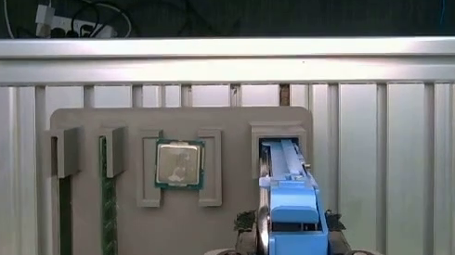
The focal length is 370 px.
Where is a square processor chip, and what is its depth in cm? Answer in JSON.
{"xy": [178, 159], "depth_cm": 27.8}
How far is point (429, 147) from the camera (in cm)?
30.2
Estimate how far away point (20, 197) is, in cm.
29.6
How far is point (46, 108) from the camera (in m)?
0.295
